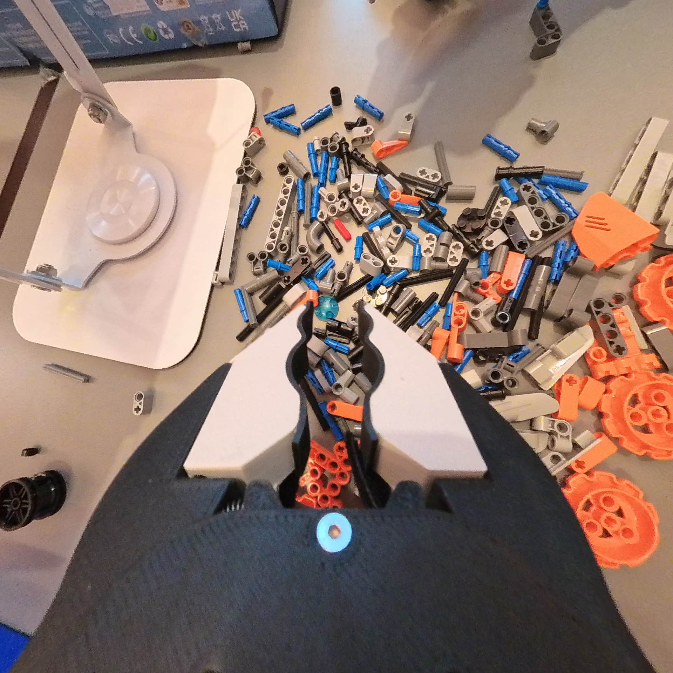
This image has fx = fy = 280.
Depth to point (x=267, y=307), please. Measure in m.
0.183 metres
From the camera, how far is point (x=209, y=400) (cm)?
8.0 centimetres
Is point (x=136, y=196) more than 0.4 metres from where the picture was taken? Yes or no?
No
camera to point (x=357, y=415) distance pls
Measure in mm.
159 millimetres
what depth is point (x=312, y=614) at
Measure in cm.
4.1 centimetres
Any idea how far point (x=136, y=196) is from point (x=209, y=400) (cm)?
20.8 centimetres
